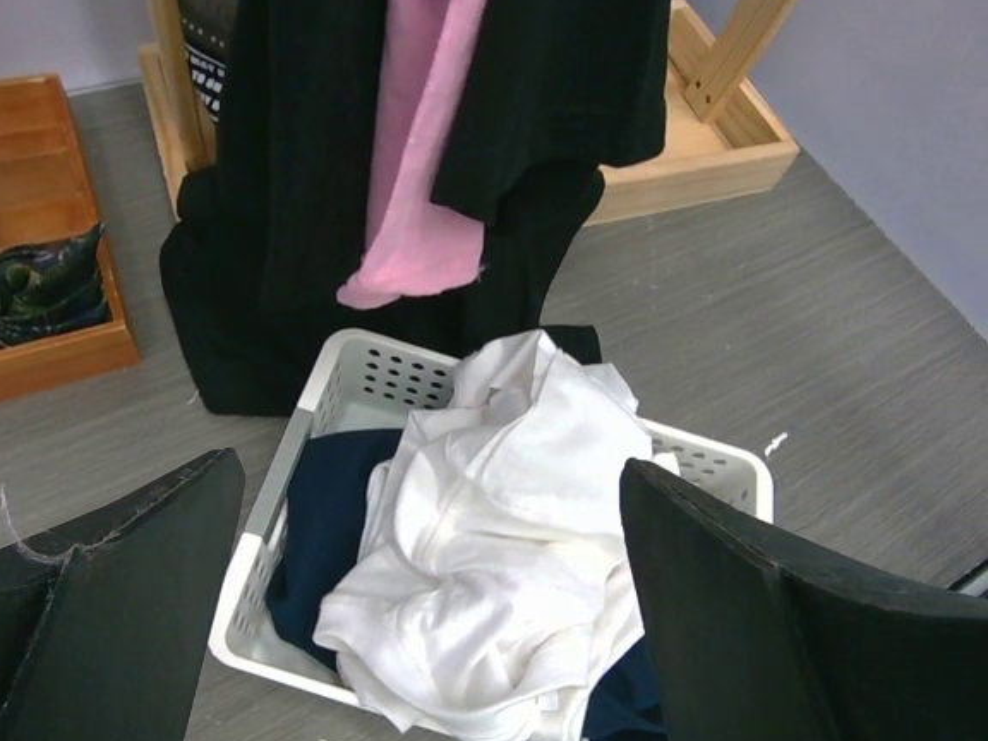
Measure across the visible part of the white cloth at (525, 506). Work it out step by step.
True span ≈ 18.5 cm
Edges: (441, 726), (579, 368)
Span in pixels = √((579 - 441)² + (726 - 368)²) = 384 px
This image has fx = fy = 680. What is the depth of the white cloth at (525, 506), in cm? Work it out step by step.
Distance from the camera = focal length · true span / span in pixels = 680 · 18.5 / 384 = 32.8 cm
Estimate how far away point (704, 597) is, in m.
0.104
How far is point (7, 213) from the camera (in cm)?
52.3
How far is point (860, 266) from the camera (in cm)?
65.0
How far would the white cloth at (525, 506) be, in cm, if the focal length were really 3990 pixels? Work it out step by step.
Distance from the camera = focal length · true span / span in pixels = 3990 · 18.5 / 384 = 192.2 cm
